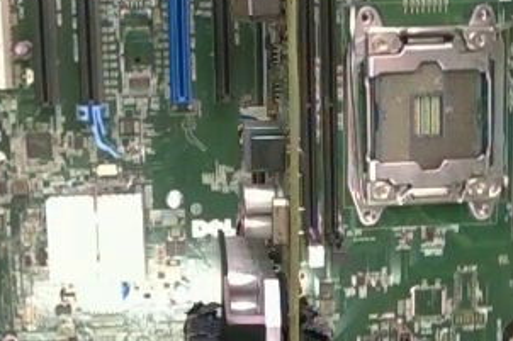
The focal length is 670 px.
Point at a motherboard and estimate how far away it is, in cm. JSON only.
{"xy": [116, 90], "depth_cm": 30.9}
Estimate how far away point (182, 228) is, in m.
0.317
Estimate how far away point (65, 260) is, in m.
0.311
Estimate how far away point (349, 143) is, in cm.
31.5
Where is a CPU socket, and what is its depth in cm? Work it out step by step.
Location: (422, 85)
Opposite edges: (425, 28), (427, 203)
Size in the image = √((427 - 425)² + (203 - 28)²) = 175 px
Real size ≈ 8.3 cm
Depth = focal length · real size / size in the image = 670 · 8.3 / 175 = 31.8 cm
